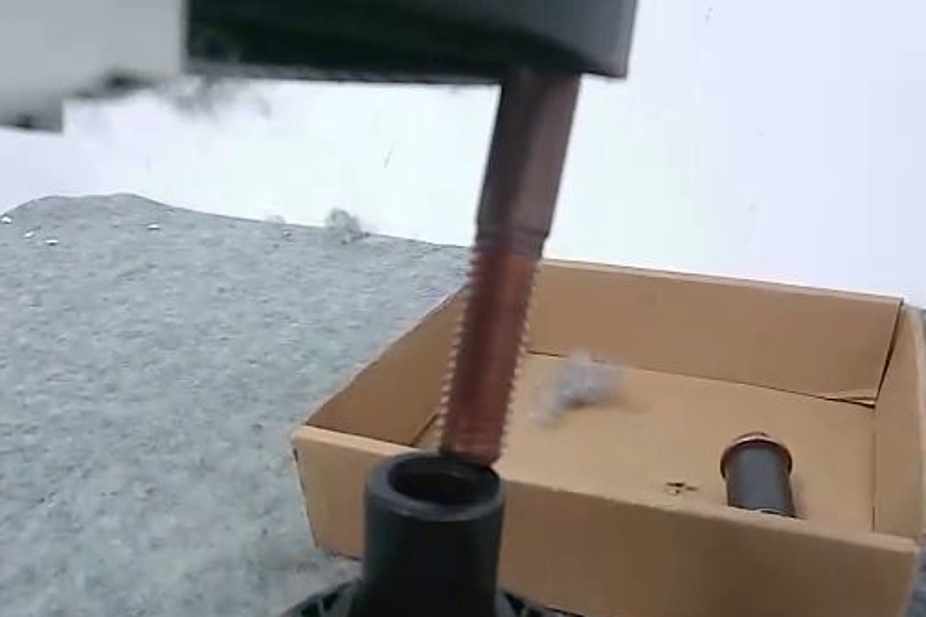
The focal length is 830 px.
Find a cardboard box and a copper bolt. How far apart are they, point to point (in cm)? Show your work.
Cardboard box: at (625, 535), depth ≈ 19.2 cm
Copper bolt: at (535, 112), depth ≈ 10.0 cm
Difference in the image plane ≈ 6.8 cm
Depth difference = 19.2 − 10.0 = 9.2 cm
Distance = √(difference in the image plane² + depth difference²) = √(6.8² + 9.2²) = 11.4 cm
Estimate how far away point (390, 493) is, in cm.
10.8
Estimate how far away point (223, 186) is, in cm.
56.7
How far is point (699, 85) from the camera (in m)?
0.38
